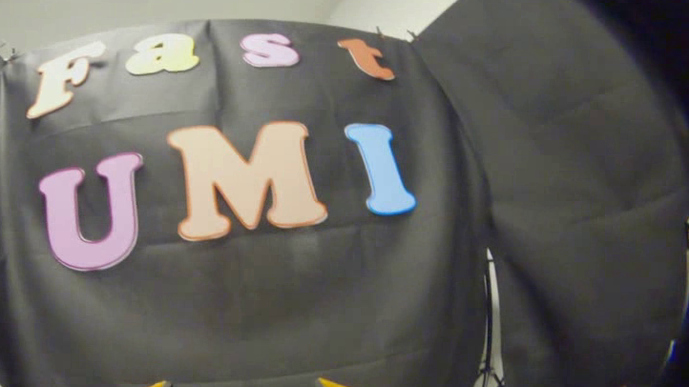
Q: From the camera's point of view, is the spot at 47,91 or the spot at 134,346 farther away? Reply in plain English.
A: Seen from the camera, of the spot at 134,346 and the spot at 47,91 the further one is the spot at 47,91.
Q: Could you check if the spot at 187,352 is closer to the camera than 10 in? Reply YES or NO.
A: NO
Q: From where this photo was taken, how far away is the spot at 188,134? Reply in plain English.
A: The distance from the camera to the spot at 188,134 comes out to 25.7 in.
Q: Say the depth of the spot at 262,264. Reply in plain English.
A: Seen from the camera, the spot at 262,264 lies at a depth of 23.6 in.
